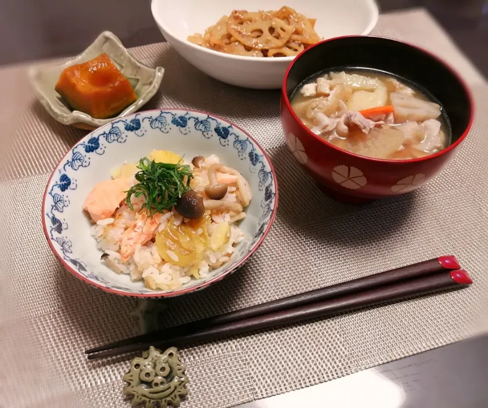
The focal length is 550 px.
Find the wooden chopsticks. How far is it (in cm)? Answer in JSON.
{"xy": [304, 305], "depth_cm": 29.5}
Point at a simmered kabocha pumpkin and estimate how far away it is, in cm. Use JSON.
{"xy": [95, 88], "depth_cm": 37.4}
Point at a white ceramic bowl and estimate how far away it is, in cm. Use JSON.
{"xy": [131, 149], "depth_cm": 34.0}
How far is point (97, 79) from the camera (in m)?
0.380
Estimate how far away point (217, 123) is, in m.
0.332
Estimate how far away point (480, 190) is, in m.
0.354
